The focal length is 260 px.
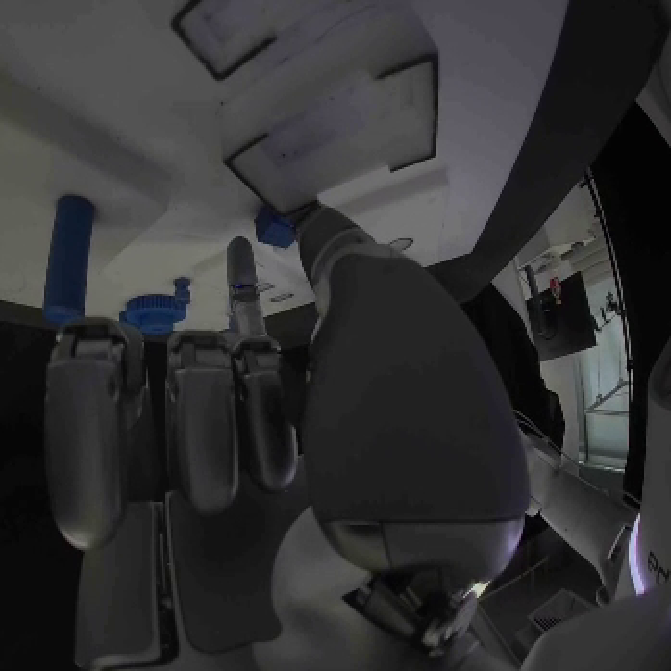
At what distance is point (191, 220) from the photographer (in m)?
0.12

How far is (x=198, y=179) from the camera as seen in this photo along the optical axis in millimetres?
93

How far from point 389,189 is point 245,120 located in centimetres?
9.1

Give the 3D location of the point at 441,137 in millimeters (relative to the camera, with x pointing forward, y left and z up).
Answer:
(101, -51, 71)

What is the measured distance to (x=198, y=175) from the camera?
0.09m

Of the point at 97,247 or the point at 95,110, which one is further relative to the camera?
the point at 97,247

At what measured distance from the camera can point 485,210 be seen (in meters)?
0.18

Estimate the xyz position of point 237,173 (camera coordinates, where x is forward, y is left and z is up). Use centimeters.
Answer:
(7.3, 3.1, 4.2)

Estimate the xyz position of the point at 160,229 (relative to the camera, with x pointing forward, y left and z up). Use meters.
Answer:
(0.115, 0.095, 0.046)

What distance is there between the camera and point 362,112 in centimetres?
6.4

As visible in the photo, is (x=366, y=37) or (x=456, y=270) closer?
(x=366, y=37)

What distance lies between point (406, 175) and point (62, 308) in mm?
160

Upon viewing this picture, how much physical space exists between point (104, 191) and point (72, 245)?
0.066ft

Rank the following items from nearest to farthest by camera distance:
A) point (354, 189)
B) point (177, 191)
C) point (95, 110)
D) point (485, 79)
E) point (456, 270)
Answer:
point (95, 110)
point (485, 79)
point (177, 191)
point (354, 189)
point (456, 270)

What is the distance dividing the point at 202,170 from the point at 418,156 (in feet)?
0.28

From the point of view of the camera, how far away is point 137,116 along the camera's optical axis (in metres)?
0.06

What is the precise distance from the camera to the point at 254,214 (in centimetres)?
12.9

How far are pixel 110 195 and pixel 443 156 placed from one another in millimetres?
149

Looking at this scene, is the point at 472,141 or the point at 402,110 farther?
the point at 472,141

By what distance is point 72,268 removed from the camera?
0.06m

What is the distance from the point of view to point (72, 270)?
0.188ft

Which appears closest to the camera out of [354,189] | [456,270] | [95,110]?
[95,110]

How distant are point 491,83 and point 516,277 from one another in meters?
1.55
